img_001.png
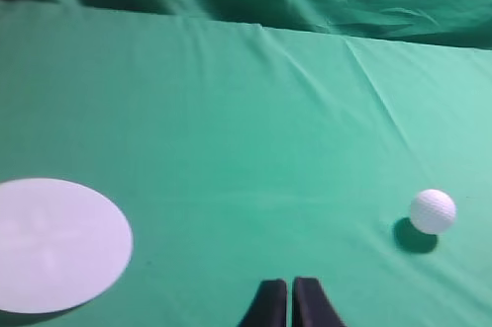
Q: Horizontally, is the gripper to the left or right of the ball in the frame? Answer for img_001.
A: Left.
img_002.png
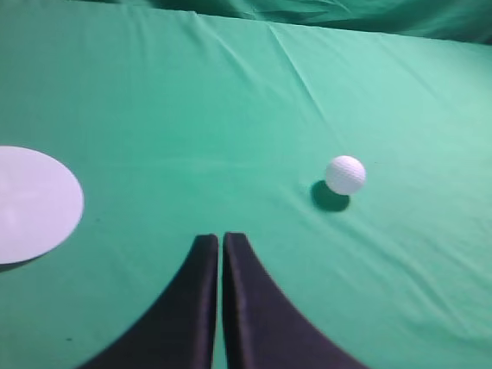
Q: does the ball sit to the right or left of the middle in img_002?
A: Right.
